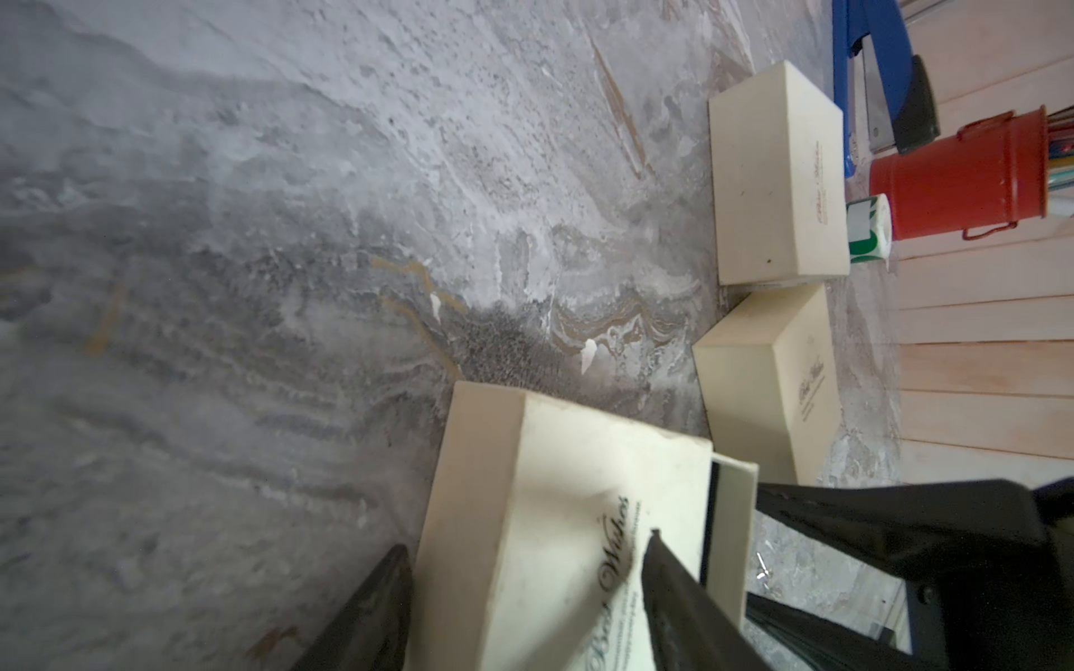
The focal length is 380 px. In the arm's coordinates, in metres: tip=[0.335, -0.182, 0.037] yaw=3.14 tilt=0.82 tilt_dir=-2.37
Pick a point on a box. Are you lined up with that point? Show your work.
Box: at (773, 117)
Where the gripper would land if lowered straight down: (527, 556)
Gap right in the image ~ 0.132 m
Gap up in the image ~ 0.152 m
Image right, in the arm's axes = (cos(yaw), sin(yaw)) = (cos(3.14), sin(3.14)) = (-1.000, 0.002)
Image up, in the arm's axes = (-sin(yaw), cos(yaw)) = (-0.002, -1.000)
Move = gap right * image right + gap up * image up = 0.132 * (-1.000, 0.002) + 0.152 * (-0.002, -1.000) = (-0.132, -0.152) m
Target = tip + move = (0.335, -0.182) + (-0.132, -0.152) = (0.203, -0.334) m
Length of the move = sqrt((-0.132)**2 + (-0.152)**2) = 0.201 m
Lined up (within 0.02 m)? 0.201 >= 0.02, so no
